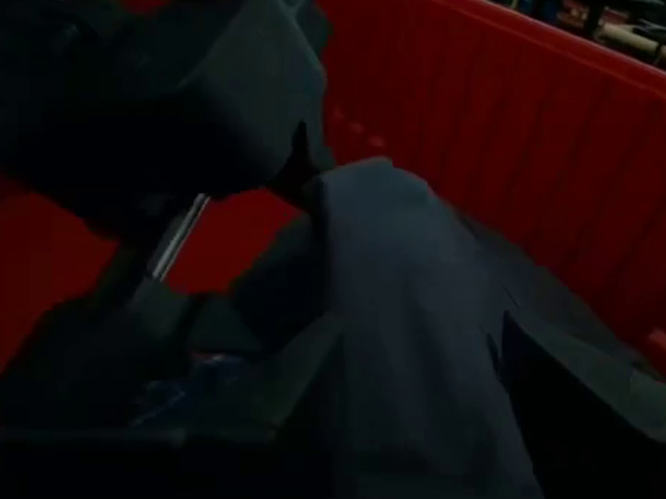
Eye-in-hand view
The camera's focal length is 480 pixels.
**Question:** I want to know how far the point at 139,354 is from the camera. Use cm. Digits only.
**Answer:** 15.2

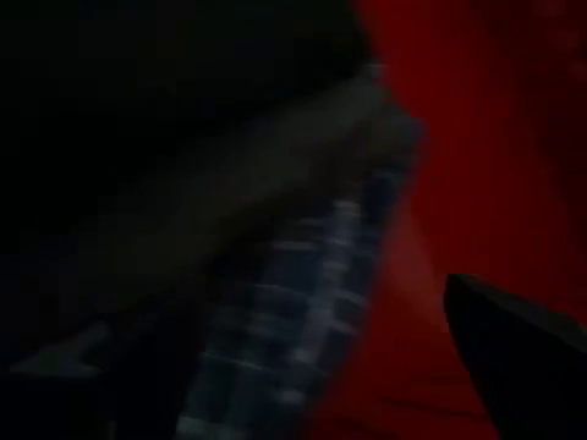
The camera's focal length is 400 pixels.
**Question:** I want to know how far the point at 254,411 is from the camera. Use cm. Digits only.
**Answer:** 15.3

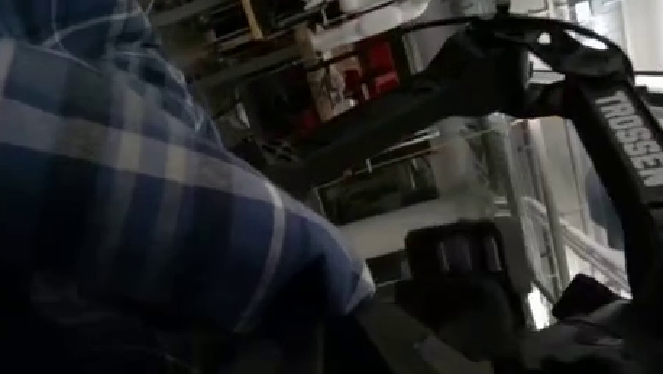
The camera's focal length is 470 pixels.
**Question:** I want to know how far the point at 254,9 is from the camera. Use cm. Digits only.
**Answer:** 247.5

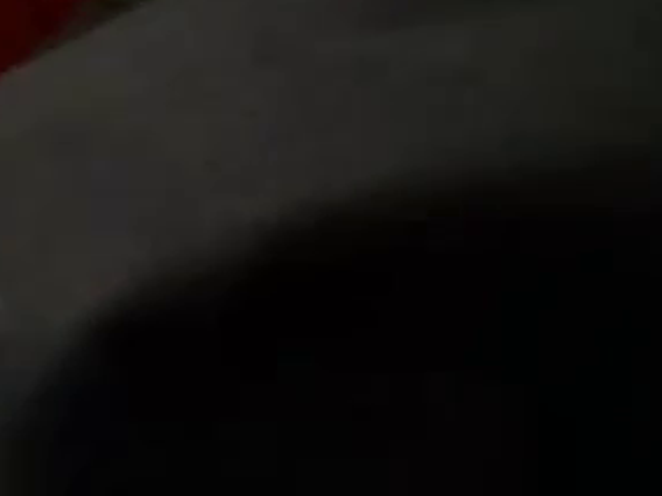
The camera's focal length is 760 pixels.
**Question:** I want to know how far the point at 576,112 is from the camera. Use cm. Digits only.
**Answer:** 8.1

